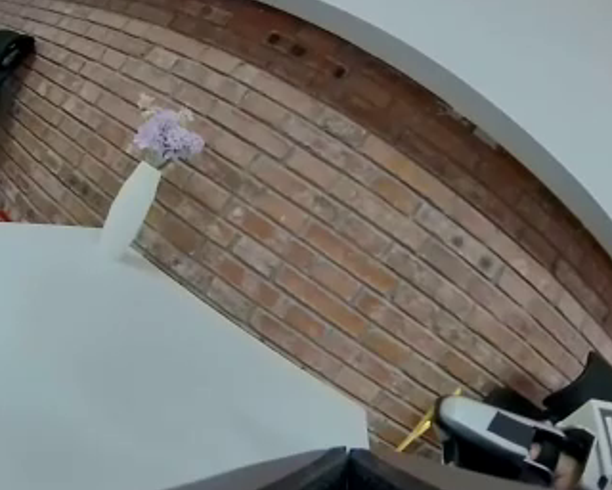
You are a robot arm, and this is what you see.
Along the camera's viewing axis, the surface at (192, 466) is 25.9 centimeters out.
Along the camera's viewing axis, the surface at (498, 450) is 15.3 centimeters out.
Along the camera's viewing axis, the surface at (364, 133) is 66.6 centimeters out.
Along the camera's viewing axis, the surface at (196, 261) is 71.0 centimeters out.
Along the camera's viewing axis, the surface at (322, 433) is 44.6 centimeters out.
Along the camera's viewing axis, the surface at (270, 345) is 67.1 centimeters out.
